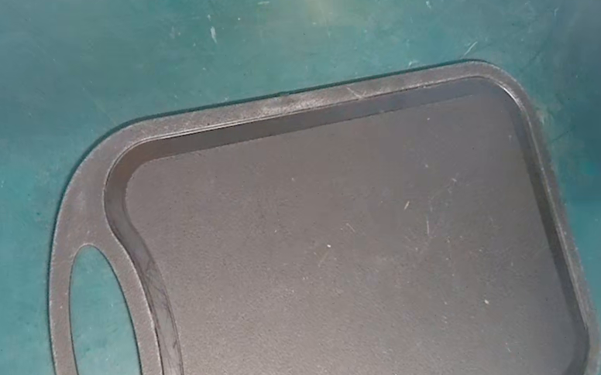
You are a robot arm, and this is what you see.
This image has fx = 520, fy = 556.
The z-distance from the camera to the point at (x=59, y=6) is 244 millimeters.
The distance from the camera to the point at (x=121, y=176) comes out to 252 millimeters.
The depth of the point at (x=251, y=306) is 277 millimeters.
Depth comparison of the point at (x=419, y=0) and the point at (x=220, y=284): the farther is the point at (x=419, y=0).
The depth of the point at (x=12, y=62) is 233 millimeters.
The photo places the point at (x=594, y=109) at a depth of 388 millimeters.
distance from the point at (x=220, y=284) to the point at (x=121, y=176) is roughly 72 millimeters
